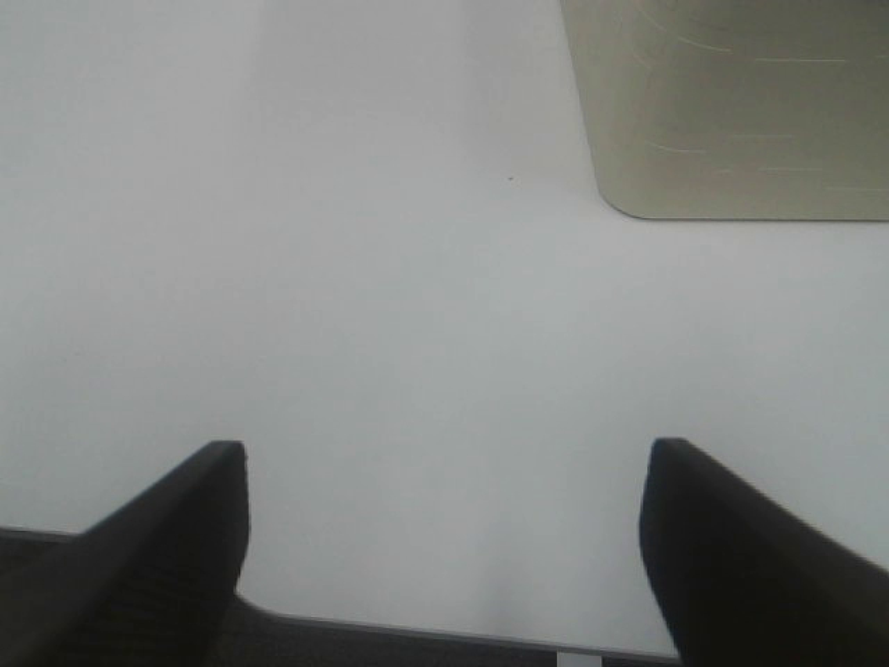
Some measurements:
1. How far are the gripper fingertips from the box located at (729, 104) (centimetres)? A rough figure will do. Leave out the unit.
30
